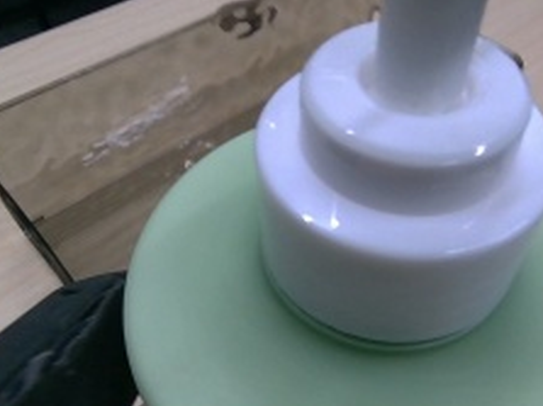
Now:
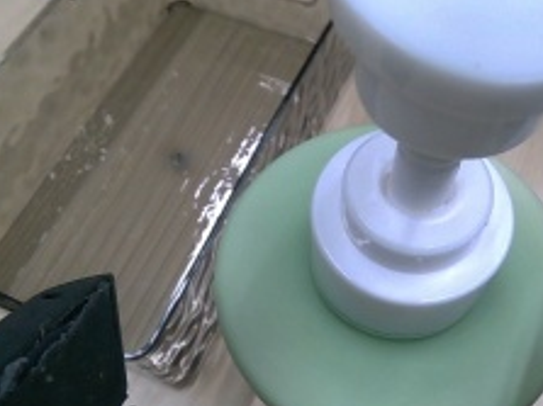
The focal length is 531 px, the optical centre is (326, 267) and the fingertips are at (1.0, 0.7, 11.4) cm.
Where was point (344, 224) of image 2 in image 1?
[297, 125]
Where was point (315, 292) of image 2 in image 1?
[260, 271]
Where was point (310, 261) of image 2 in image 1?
[258, 221]
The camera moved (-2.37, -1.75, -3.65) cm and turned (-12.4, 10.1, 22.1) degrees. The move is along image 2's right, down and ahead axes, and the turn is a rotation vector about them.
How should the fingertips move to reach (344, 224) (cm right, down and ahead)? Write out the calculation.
Same point in image 1: (297, 125)
Lens distortion: small
Corrected for the turn = (297, 125) rotated by (12.4, -10.1, -22.1) degrees = (114, 31)
Parallax in x = 114 - 344 = -230 px
Pixels from centre = 114 - 326 = -212 px
Depth = (focal length × move right - pixels from centre × move ahead) / parallax = (531 × (-2.37) - (-212) × (-3.65)) / (-230) = (-1258.47 - 773.8) / (-230) = -2032.27 / (-230) = 8.8 cm
Right of the camera = (x - centre x) × depth / focal length = (344 - 326) × 8.8 / 531 = 0.3 cm
Down from the camera = (y - centre y) × depth / focal length = (224 - 267) × 8.8 / 531 = -0.7 cm
Offset = (right, down, depth) - fingertips = (0.3, -0.7, 8.8) - (1.0, 0.7, 11.4) = (-0.7, -1.4, -2.6) cm
Is that point where the fingertips would close? no
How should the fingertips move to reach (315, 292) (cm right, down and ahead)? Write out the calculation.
Same point in image 1: (260, 271)
Lens distortion: small
Corrected for the turn = (260, 271) rotated by (12.4, -10.1, -22.1) degrees = (146, 200)
Parallax in x = 146 - 315 = -169 px
Pixels from centre = 146 - 326 = -180 px
Depth = (focal length × move right - pixels from centre × move ahead) / parallax = (531 × (-2.37) - (-180) × (-3.65)) / (-169) = (-1258.47 - 657) / (-169) = -1915.47 / (-169) = 11.3 cm
Right of the camera = (x - centre x) × depth / focal length = (315 - 326) × 11.3 / 531 = -0.2 cm
Down from the camera = (y - centre y) × depth / focal length = (292 - 267) × 11.3 / 531 = 0.5 cm
Offset = (right, down, depth) - fingertips = (-0.2, 0.5, 11.3) - (1.0, 0.7, 11.4) = (-1.2, -0.2, -0.1) cm
Is that point where the fingertips would close? yes
